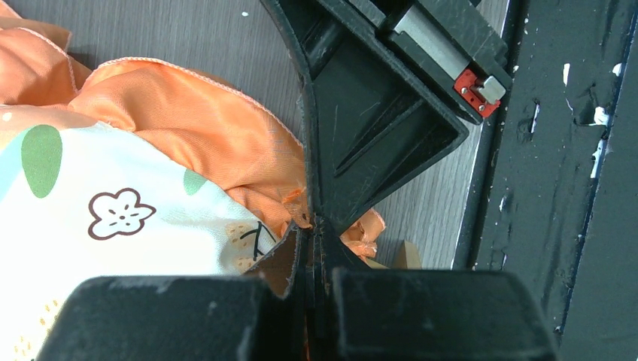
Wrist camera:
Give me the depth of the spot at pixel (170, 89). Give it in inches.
6.6 in

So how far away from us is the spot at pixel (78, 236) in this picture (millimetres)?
121 mm

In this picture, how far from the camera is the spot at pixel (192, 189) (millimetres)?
139 mm

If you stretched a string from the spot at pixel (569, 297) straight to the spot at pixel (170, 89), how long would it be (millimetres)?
273 mm

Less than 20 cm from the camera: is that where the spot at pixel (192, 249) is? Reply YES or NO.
YES

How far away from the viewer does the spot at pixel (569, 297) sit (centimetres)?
20.9 cm

